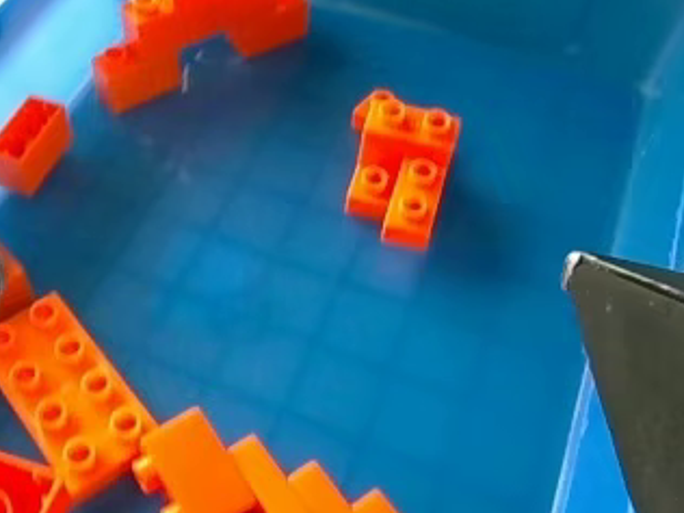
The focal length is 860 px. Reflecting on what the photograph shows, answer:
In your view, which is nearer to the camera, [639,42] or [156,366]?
[156,366]

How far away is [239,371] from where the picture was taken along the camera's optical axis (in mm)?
244

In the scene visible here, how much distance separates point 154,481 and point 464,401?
8.8cm

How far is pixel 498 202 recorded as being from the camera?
11.26 inches

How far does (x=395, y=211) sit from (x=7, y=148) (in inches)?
5.00

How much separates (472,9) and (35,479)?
0.225 m

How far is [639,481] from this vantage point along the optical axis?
0.089 m

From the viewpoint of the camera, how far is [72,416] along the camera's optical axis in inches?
8.70

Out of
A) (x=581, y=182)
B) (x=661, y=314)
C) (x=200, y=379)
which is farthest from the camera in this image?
(x=581, y=182)

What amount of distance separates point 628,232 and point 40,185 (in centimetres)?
18.9

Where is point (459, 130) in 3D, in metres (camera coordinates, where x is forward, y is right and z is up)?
(0.303, 0.040, 0.044)

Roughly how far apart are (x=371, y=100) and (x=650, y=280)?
0.215m

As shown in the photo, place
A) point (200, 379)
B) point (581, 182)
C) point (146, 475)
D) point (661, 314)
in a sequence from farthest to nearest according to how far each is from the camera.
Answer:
point (581, 182) → point (200, 379) → point (146, 475) → point (661, 314)

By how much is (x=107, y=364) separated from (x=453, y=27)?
0.186 metres

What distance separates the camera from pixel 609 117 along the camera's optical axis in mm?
313

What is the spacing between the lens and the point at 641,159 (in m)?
0.295

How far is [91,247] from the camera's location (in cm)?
26.6

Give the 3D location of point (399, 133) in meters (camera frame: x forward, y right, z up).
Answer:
(0.280, 0.018, 0.040)

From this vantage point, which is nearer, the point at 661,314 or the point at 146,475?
the point at 661,314

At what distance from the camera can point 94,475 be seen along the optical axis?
0.697 feet

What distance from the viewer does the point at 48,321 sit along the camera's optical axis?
0.231 metres

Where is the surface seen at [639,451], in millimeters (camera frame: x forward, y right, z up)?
(89, 29, -19)

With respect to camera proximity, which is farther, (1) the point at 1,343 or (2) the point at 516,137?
(2) the point at 516,137
